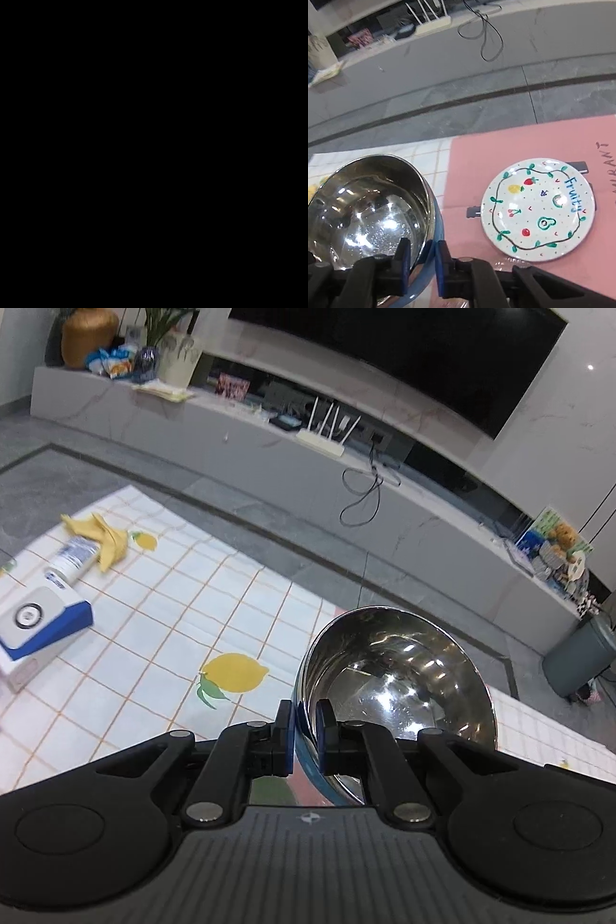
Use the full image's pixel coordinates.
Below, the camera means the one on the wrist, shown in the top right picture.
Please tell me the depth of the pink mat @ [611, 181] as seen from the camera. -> 31 cm
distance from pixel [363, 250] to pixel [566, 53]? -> 133 cm
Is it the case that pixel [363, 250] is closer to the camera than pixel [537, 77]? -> yes
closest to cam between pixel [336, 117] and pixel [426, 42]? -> pixel [426, 42]
